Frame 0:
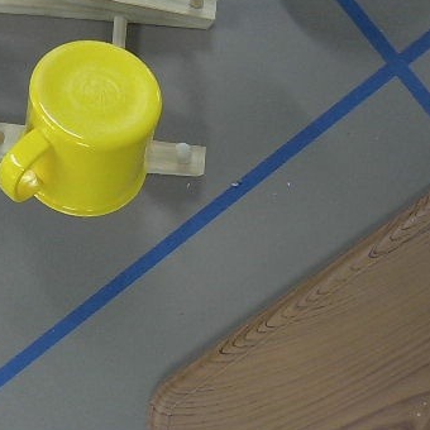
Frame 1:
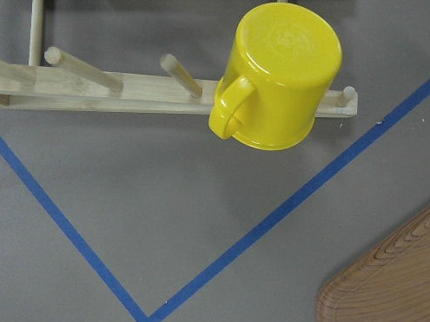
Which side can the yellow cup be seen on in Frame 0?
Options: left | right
left
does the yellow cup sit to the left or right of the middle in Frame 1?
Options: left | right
right
